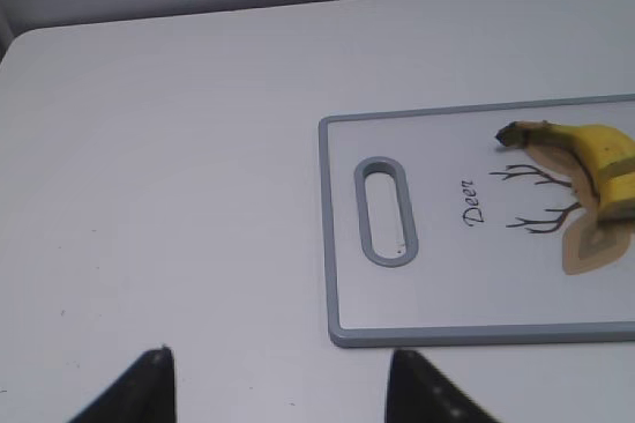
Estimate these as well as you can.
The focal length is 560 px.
The board seen at x=450, y=320 is located 27.2 centimeters from the end effector's fingertips.
